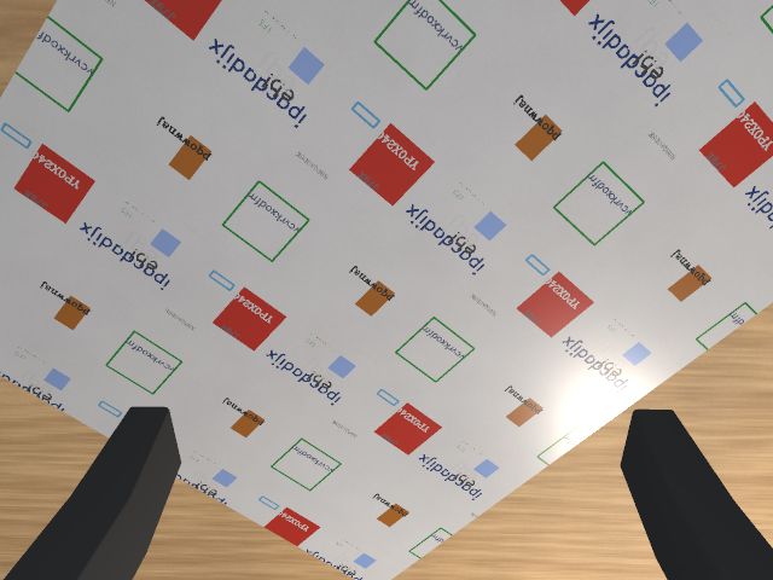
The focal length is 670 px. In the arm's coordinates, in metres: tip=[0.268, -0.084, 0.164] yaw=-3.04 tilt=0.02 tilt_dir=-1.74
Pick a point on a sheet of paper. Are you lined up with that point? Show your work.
Sheet of paper: at (379, 238)
Spot straight below the gripper: (397, 215)
Offset right in the picture ~ -0.006 m
Offset up in the picture ~ -0.007 m
Picture right, in the arm's axes = (cos(yaw), sin(yaw)) = (cos(-3.04), sin(-3.04)) = (-0.995, -0.101)
Picture up, in the arm's axes = (-sin(yaw), cos(yaw)) = (0.101, -0.995)
Move = offset right * picture right + offset up * picture up = -0.006 * (-0.995, -0.101) + (-0.007) * (0.101, -0.995) = (0.005, 0.008) m
New position = tip + move = (0.268, -0.084) + (0.005, 0.008) = (0.273, -0.076) m
Distance to move = sqrt(0.005**2 + 0.008**2) = 0.009 m
Lined up (within 0.02 m)? 0.009 < 0.02, so yes
